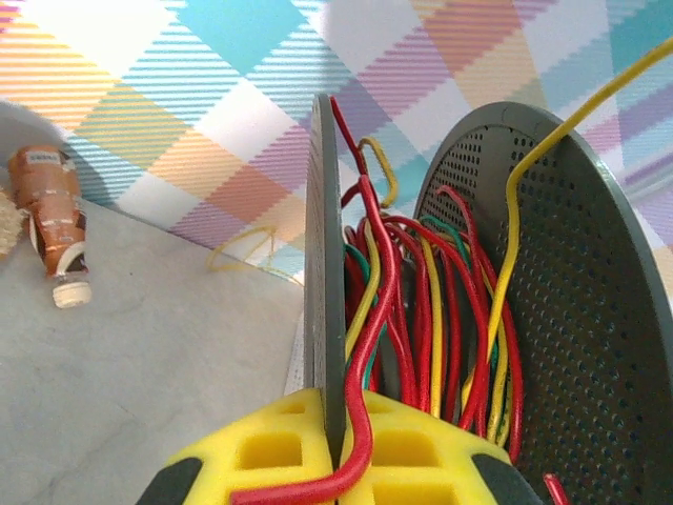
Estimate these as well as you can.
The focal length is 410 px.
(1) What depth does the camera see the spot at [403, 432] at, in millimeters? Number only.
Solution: 71
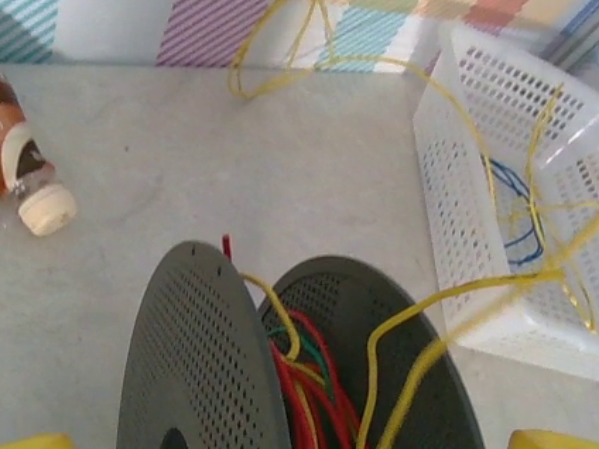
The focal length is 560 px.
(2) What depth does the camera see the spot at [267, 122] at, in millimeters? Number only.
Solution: 513
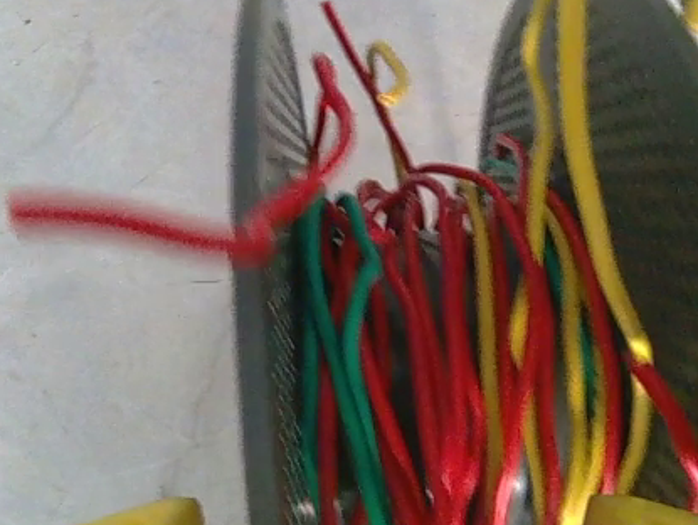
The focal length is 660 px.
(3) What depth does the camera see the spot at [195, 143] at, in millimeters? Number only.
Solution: 309
